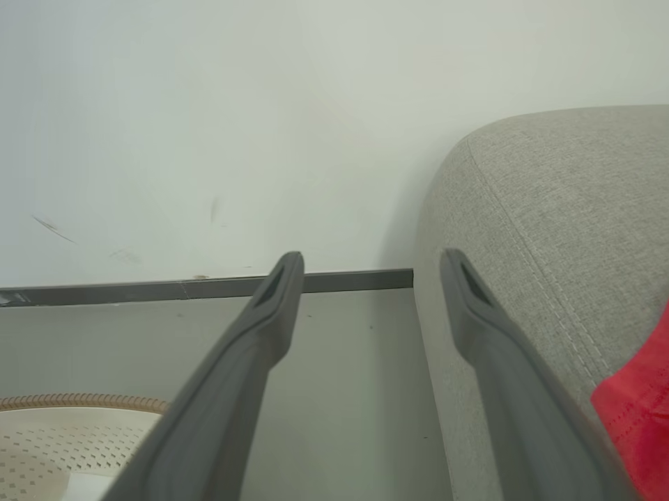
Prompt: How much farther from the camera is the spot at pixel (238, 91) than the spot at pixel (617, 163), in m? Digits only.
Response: 0.167

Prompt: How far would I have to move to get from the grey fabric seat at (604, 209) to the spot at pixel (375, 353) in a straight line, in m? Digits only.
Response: 0.386

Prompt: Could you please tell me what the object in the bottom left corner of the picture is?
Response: It appears to be a light-coloured basket with small holes in it.

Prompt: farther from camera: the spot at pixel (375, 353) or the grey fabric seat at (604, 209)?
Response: spot at pixel (375, 353)

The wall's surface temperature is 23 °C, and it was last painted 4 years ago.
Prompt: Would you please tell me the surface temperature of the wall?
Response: The wall's surface temperature is 23 °C.

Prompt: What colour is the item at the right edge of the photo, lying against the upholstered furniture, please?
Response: It is bright red.

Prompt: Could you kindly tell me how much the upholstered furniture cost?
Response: Sorry, I can't tell its price from the photo.

